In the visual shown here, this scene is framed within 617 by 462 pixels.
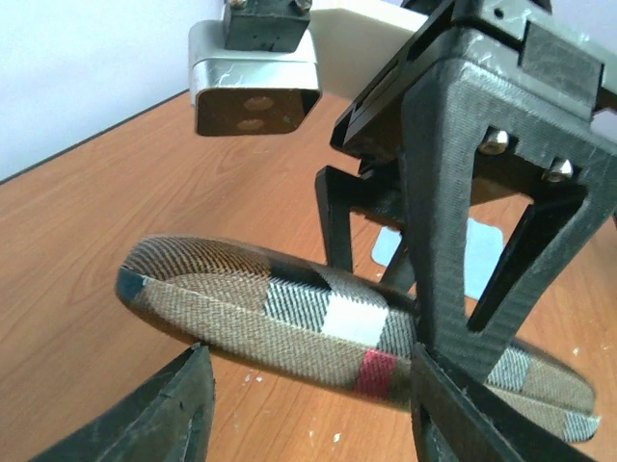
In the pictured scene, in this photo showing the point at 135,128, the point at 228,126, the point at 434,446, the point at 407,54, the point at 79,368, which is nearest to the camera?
the point at 434,446

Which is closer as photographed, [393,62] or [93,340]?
[393,62]

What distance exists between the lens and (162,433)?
2.87 inches

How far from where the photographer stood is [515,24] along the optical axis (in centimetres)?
9.6

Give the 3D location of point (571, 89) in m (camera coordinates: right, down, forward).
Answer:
(0.071, -0.038, 0.100)

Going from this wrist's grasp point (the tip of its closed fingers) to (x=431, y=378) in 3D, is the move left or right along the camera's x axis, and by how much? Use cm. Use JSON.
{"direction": "right", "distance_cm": 2.7}

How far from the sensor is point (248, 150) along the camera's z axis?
1.796 feet

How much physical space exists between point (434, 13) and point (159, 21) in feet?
2.137

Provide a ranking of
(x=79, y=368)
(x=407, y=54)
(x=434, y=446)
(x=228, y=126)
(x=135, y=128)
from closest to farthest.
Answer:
1. (x=434, y=446)
2. (x=407, y=54)
3. (x=228, y=126)
4. (x=79, y=368)
5. (x=135, y=128)

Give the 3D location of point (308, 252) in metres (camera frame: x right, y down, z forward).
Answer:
(0.003, 0.022, 0.402)

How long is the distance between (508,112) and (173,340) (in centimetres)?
29.3

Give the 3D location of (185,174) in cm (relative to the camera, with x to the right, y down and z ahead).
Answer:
(-15.4, -7.4, 48.6)

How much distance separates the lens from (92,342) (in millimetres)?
299

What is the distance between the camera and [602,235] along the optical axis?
0.489 meters

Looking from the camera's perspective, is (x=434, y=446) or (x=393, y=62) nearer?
(x=434, y=446)

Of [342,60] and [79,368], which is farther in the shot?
[79,368]

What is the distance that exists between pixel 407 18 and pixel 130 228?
361mm

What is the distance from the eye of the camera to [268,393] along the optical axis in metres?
0.284

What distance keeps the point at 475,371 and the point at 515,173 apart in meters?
0.056

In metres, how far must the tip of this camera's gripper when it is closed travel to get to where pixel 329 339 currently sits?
0.009

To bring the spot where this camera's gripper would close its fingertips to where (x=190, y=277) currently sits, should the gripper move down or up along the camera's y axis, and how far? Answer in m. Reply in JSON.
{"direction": "up", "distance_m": 0.024}

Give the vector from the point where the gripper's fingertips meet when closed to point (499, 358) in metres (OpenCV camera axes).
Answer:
(0.052, 0.000, 0.007)

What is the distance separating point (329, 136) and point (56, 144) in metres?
0.398

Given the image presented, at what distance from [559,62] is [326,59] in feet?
0.238

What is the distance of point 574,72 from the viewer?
100 millimetres

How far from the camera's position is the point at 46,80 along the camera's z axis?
1.579 feet

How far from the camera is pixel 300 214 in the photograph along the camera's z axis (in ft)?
1.480
